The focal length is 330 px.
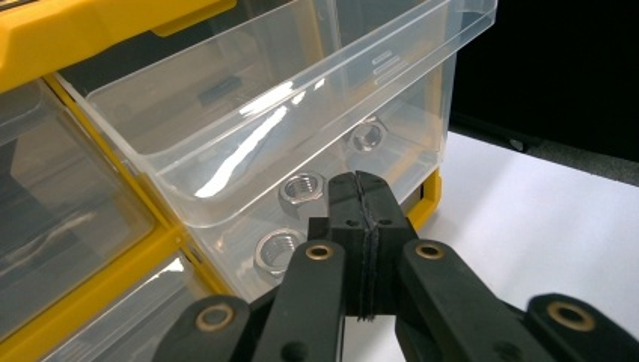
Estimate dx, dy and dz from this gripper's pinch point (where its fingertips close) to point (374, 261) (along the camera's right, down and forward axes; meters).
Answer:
(0.004, 0.013, -0.030)

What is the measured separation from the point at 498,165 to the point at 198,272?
0.404 m

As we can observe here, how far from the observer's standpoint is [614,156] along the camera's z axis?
100.9cm

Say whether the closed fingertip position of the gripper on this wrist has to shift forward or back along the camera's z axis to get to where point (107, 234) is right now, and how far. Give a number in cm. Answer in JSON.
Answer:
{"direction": "forward", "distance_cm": 3.2}

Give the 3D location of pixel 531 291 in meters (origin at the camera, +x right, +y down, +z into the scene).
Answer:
(0.203, 0.107, 0.313)

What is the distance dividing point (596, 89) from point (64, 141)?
3.954 ft

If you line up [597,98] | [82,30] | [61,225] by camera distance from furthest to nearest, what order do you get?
[597,98] > [61,225] > [82,30]

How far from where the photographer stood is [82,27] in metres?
0.103

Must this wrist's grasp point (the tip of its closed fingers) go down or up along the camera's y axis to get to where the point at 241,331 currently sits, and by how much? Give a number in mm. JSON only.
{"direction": "down", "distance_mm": 18}

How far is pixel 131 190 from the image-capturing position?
0.145 meters

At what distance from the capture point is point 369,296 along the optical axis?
8.5cm

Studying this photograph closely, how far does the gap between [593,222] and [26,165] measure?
0.465 metres

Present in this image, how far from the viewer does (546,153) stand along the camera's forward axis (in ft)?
3.801

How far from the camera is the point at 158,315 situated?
0.180 metres

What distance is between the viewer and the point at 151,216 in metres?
0.157

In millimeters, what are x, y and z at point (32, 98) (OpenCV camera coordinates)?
(-92, -26, 104)

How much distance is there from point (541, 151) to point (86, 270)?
136.9cm

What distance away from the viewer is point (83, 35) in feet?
0.341

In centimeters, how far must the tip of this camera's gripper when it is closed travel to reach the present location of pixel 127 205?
10.2

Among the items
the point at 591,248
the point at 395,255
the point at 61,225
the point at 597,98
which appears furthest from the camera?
the point at 597,98

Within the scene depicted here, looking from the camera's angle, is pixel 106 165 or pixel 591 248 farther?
pixel 591 248

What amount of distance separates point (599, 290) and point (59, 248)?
16.09 inches

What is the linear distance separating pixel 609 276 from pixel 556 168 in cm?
15.3

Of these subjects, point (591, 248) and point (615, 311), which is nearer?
point (615, 311)

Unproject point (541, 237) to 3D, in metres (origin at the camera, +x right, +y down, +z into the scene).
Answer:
(0.239, 0.061, 0.351)

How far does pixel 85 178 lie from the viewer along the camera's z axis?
13.0cm
